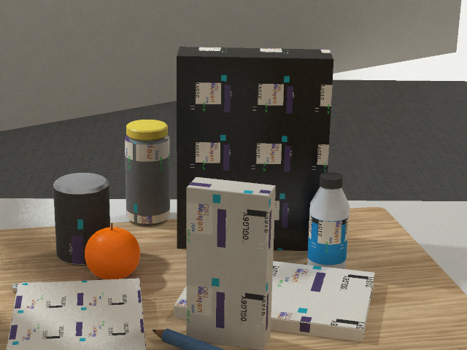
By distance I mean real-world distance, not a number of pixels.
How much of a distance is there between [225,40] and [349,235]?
4.05 meters

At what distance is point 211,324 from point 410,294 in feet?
0.94

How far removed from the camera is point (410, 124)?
4898 mm

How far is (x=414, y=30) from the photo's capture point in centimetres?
624.8

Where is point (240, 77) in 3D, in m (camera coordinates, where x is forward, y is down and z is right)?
(1.244, -0.129, 0.009)

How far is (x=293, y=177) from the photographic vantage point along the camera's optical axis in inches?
50.82

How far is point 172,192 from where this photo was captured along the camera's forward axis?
154.00 inches

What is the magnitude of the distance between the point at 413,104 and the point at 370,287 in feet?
13.75

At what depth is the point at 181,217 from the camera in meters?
1.31

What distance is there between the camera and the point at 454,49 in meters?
6.55

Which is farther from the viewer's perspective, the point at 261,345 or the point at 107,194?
the point at 107,194

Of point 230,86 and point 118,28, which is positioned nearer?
point 230,86

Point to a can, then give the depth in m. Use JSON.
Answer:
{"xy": [79, 214], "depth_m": 1.240}

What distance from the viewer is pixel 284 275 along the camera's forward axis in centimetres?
121.5

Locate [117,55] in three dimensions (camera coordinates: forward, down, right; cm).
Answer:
(493.9, -62.5, -60.6)

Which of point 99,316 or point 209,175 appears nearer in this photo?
point 99,316

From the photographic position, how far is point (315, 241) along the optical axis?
4.094 feet

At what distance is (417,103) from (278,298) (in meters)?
4.29
